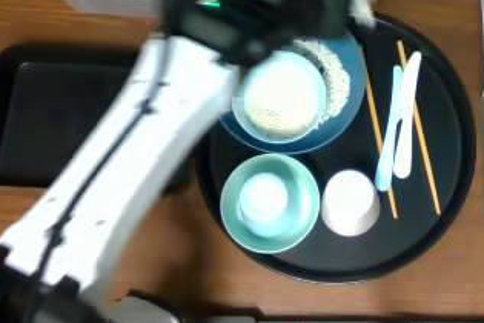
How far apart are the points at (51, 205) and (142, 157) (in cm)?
6.0
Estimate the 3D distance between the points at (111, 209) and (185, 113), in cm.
8.0
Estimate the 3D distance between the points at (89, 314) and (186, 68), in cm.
16.9
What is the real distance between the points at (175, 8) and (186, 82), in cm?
6.4
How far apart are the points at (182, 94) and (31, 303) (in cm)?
16.6
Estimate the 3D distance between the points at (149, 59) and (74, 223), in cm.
12.3
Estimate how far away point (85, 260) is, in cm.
40.9
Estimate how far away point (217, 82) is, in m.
0.49
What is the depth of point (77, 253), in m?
0.41
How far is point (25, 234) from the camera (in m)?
0.41
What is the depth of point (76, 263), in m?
0.41
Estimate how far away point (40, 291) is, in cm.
49.5
